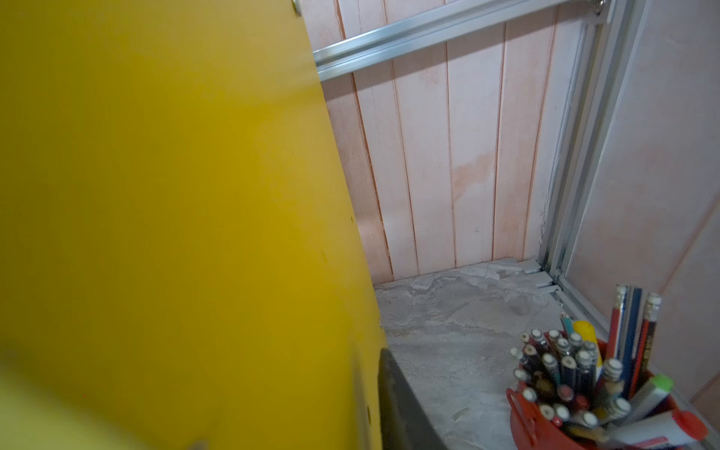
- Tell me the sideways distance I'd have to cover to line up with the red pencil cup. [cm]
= right by 16.8
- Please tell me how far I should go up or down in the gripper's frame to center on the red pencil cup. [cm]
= down by 16.9
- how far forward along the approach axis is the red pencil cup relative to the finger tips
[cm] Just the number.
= 6.0
